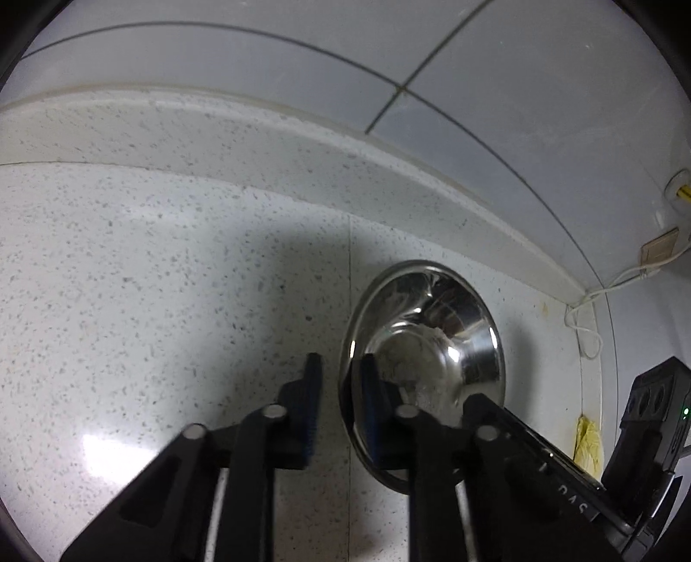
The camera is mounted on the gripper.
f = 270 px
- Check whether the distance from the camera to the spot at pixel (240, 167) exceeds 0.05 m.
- Yes.
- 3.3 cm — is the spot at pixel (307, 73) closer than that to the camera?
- No.
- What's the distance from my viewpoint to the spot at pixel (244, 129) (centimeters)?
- 9.4 cm.
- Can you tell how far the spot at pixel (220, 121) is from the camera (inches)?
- 3.5 in.
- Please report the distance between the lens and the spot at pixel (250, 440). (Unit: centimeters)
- 6.3 cm.
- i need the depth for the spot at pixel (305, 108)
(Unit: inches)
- 3.9 in.
